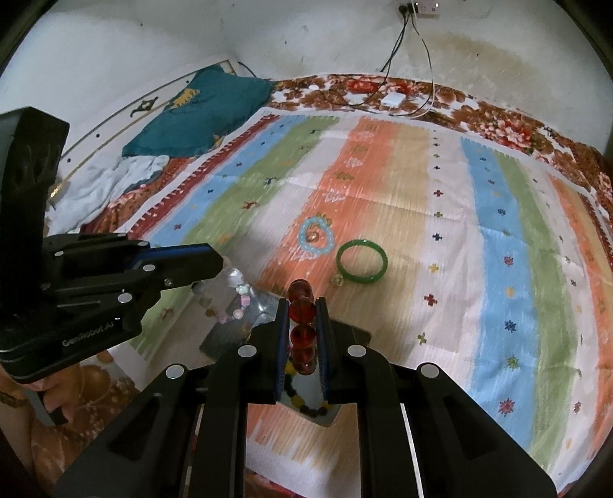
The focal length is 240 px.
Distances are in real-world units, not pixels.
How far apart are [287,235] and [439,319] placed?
0.251 meters

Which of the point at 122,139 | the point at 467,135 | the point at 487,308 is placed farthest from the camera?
the point at 122,139

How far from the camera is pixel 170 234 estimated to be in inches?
16.06

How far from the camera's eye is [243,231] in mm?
386

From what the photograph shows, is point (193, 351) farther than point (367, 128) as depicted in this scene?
No

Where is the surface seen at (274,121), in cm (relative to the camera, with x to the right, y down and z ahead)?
(-10.7, -43.9, 70.9)

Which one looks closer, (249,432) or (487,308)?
(249,432)

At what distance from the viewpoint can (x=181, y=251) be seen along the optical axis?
12.6 centimetres

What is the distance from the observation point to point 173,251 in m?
0.123

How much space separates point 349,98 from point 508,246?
2.516 ft

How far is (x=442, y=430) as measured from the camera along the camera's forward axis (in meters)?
0.040

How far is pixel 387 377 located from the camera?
0.209ft

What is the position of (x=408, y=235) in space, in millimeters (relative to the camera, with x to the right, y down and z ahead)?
(158, -23, 338)

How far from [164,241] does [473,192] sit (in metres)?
0.625

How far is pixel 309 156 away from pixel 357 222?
0.791ft

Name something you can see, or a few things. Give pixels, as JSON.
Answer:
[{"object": "dark-and-yellow bead bracelet", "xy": [300, 403]}, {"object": "grey metal tray", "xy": [226, 337]}, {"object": "pale pastel bead bracelet", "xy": [243, 294]}]

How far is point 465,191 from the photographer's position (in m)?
0.385

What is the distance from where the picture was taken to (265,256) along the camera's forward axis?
34.5 centimetres
